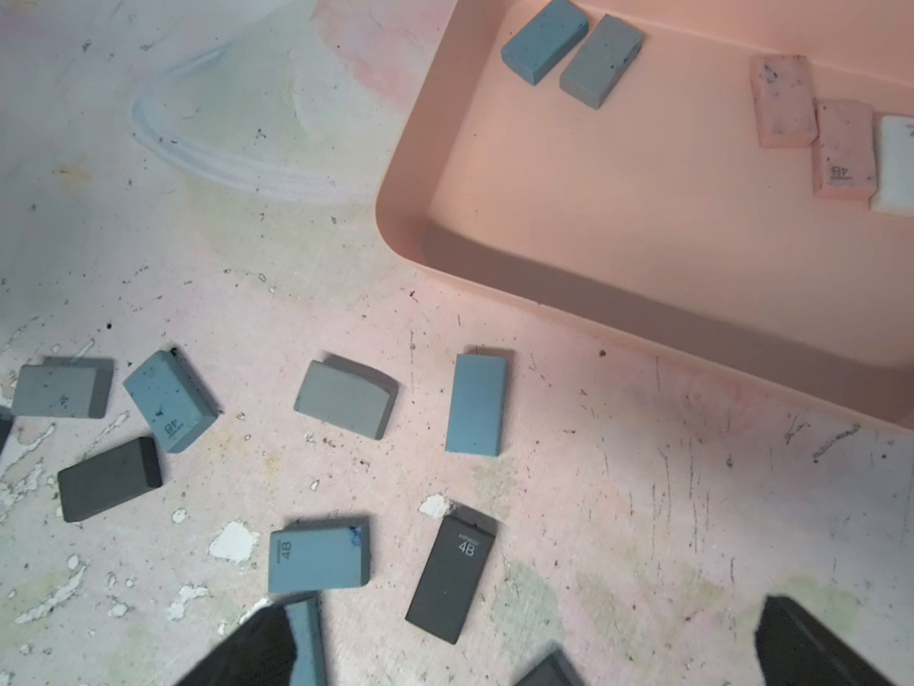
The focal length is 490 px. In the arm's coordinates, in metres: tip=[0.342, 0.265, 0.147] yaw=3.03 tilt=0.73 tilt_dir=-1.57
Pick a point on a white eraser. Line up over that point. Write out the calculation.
White eraser: at (906, 142)
Spot straight below the gripper: (541, 540)
Offset right in the picture: about 0.182 m
Offset up in the picture: about 0.177 m
Picture right, in the arm's axes = (cos(yaw), sin(yaw)) = (cos(3.03), sin(3.03)) = (-0.994, 0.111)
Picture up, in the arm's axes = (-sin(yaw), cos(yaw)) = (-0.111, -0.994)
Move = offset right * picture right + offset up * picture up = 0.182 * (-0.994, 0.111) + 0.177 * (-0.111, -0.994) = (-0.201, -0.156) m
Goal = tip + move = (0.342, 0.265) + (-0.201, -0.156) = (0.141, 0.109) m
Distance to move = sqrt((-0.201)^2 + (-0.156)^2) = 0.254 m
Lined up already (within 0.02 m)? 0.254 >= 0.02, so no
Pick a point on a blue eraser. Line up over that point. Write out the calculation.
Blue eraser: at (556, 28)
Spot straight below the gripper: (541, 540)
Offset right in the picture: about 0.011 m
Offset up in the picture: about 0.252 m
Picture right, in the arm's axes = (cos(yaw), sin(yaw)) = (cos(3.03), sin(3.03)) = (-0.994, 0.111)
Picture up, in the arm's axes = (-sin(yaw), cos(yaw)) = (-0.111, -0.994)
Move = offset right * picture right + offset up * picture up = 0.011 * (-0.994, 0.111) + 0.252 * (-0.111, -0.994) = (-0.039, -0.249) m
Goal = tip + move = (0.342, 0.265) + (-0.039, -0.249) = (0.303, 0.016) m
Distance to move = sqrt((-0.039)^2 + (-0.249)^2) = 0.252 m
Lined up already (within 0.02 m)? 0.252 >= 0.02, so no
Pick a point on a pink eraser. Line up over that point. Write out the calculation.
Pink eraser: at (782, 85)
Spot straight below the gripper: (541, 540)
Offset right in the picture: about 0.127 m
Offset up in the picture: about 0.211 m
Picture right, in the arm's axes = (cos(yaw), sin(yaw)) = (cos(3.03), sin(3.03)) = (-0.994, 0.111)
Picture up, in the arm's axes = (-sin(yaw), cos(yaw)) = (-0.111, -0.994)
Move = offset right * picture right + offset up * picture up = 0.127 * (-0.994, 0.111) + 0.211 * (-0.111, -0.994) = (-0.150, -0.196) m
Goal = tip + move = (0.342, 0.265) + (-0.150, -0.196) = (0.192, 0.069) m
Distance to move = sqrt((-0.150)^2 + (-0.196)^2) = 0.247 m
Lined up already (within 0.02 m)? 0.247 >= 0.02, so no
